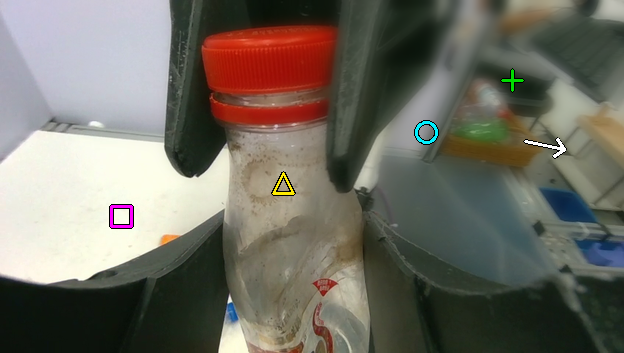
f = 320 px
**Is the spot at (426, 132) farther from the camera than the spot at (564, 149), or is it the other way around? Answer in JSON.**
{"estimate": "spot at (564, 149)"}

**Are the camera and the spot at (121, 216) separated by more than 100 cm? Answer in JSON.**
{"estimate": false}

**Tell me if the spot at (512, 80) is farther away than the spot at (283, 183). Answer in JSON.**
{"estimate": true}

